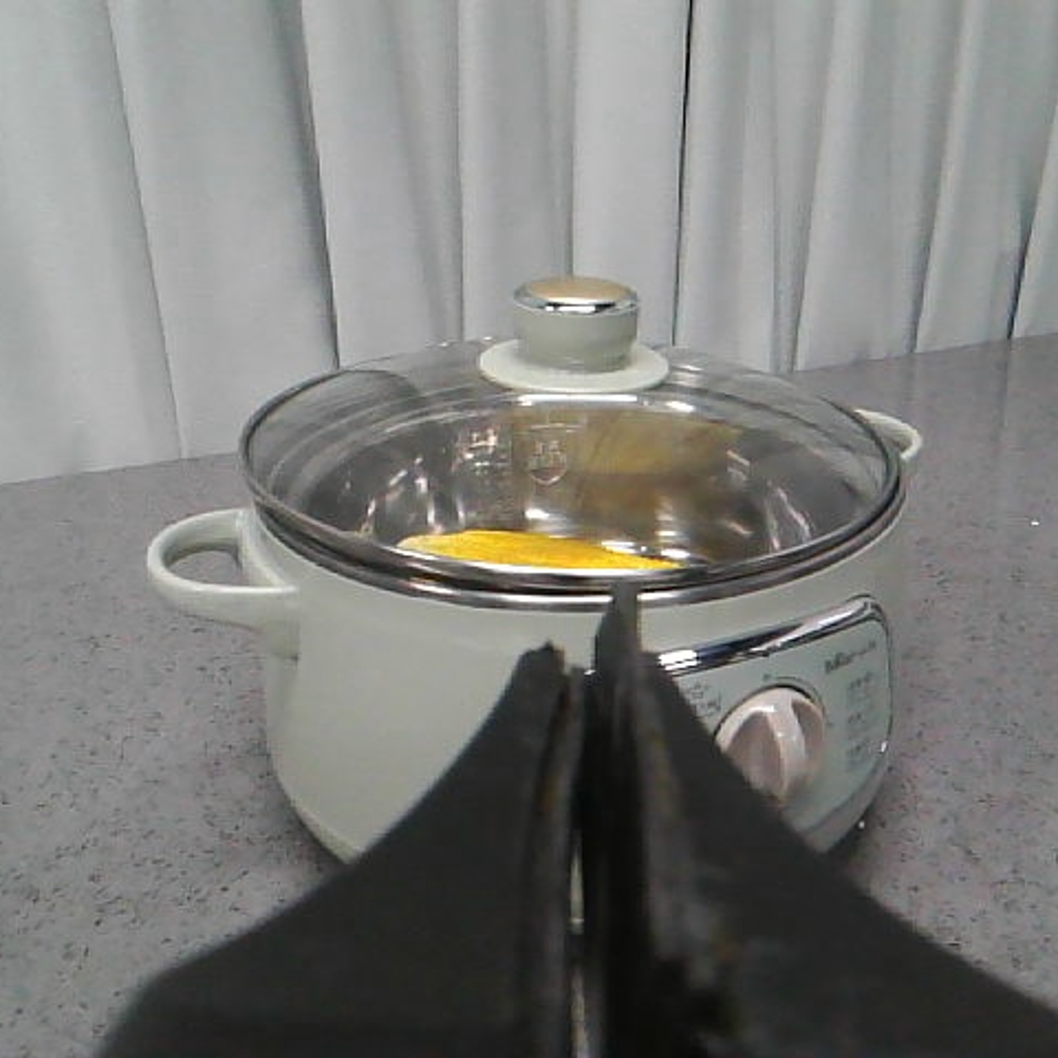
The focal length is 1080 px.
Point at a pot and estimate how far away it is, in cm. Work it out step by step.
Position in the image: (404, 677)
Edge pixels: (151, 574), (902, 557)
Apparent size = √((902 − 151)² + (574 − 557)²) = 751 px
True size ≈ 24.3 cm
Depth = focal length × true size ÷ apparent size = 1080 × 24.3 ÷ 751 = 34.9 cm
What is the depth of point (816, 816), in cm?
33.9
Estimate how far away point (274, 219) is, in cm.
75.6
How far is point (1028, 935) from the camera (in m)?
0.365
